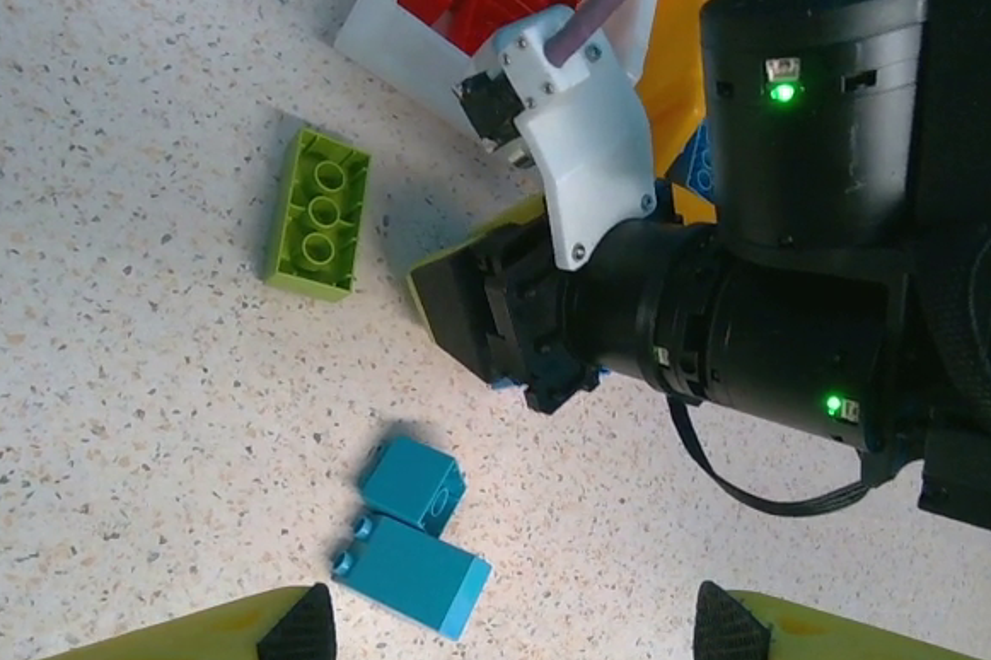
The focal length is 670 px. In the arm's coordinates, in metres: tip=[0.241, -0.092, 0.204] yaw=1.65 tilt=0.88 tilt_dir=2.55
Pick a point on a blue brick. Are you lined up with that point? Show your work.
Blue brick: at (394, 565)
Going straight down, the gripper lands at: (208, 541)
Offset right in the picture ≈ 0.064 m
Offset up in the picture ≈ -0.009 m
Picture right, in the arm's axes = (cos(yaw), sin(yaw)) = (cos(1.65), sin(1.65)) = (-0.079, 0.997)
Picture up, in the arm's axes = (-sin(yaw), cos(yaw)) = (-0.997, -0.079)
Move = offset right · picture right + offset up · picture up = 0.064 · (-0.079, 0.997) + (-0.009) · (-0.997, -0.079) = (0.004, 0.065) m
Target = tip + move = (0.241, -0.092) + (0.004, 0.065) = (0.245, -0.027) m
Length of the move = √(0.004² + 0.065²) = 0.065 m
Lined up (within 0.02 m)? 0.065 ≥ 0.02, so no
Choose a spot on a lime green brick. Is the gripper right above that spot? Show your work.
Lime green brick: at (319, 215)
Going straight down, the gripper lands at: (208, 541)
Offset right in the picture ≈ 0.029 m
Offset up in the picture ≈ 0.131 m
Picture right, in the arm's axes = (cos(yaw), sin(yaw)) = (cos(1.65), sin(1.65)) = (-0.079, 0.997)
Picture up, in the arm's axes = (-sin(yaw), cos(yaw)) = (-0.997, -0.079)
Move = offset right · picture right + offset up · picture up = 0.029 · (-0.079, 0.997) + 0.131 · (-0.997, -0.079) = (-0.133, 0.019) m
Target = tip + move = (0.241, -0.092) + (-0.133, 0.019) = (0.108, -0.073) m
Length of the move = √((-0.133)² + 0.019²) = 0.134 m
Lined up (within 0.02 m)? 0.134 ≥ 0.02, so no
